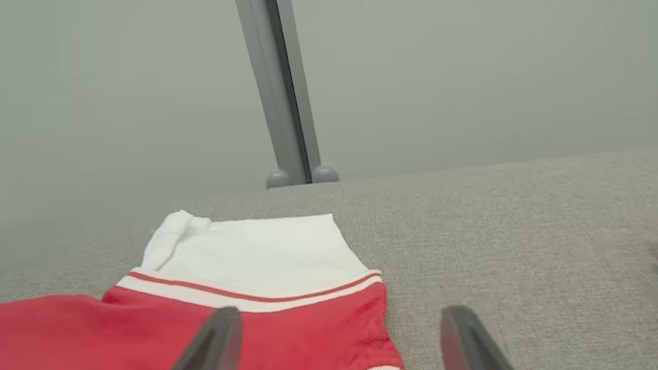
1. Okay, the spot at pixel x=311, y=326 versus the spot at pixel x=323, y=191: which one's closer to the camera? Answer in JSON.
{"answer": "spot at pixel x=311, y=326"}
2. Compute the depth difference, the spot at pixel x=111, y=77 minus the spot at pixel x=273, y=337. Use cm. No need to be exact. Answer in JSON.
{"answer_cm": 50}
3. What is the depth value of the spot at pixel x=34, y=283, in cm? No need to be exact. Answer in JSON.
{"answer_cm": 33}
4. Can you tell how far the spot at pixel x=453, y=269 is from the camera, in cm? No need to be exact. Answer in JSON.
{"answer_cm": 28}
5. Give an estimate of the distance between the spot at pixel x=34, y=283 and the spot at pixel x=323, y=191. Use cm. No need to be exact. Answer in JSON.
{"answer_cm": 23}
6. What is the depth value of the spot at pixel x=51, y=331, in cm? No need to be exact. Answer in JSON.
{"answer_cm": 26}
